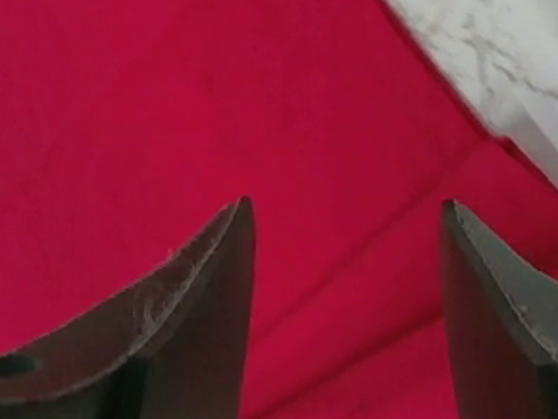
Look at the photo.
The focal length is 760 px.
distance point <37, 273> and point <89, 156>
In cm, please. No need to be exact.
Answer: 7
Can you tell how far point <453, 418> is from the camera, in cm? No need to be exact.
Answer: 26
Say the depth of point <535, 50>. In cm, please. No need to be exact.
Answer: 24
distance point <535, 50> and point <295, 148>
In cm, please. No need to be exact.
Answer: 10
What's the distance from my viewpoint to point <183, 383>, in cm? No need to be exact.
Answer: 9
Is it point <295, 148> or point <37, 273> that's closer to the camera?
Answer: point <295, 148>
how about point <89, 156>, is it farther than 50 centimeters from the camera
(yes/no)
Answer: no
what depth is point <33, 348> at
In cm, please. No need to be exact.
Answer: 9
